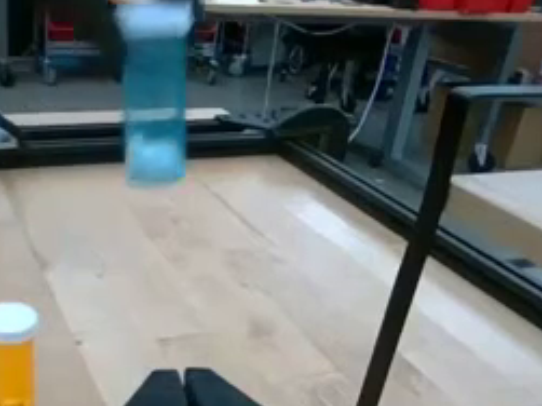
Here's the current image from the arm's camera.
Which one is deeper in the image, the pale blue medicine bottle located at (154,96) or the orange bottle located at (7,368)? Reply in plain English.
The orange bottle.
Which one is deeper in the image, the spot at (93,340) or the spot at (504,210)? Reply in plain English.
The spot at (93,340).
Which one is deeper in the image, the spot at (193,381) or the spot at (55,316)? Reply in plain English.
The spot at (55,316).
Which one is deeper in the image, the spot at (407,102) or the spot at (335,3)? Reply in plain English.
The spot at (407,102).
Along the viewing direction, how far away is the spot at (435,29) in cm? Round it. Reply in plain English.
The camera is 349 centimeters from the spot at (435,29).
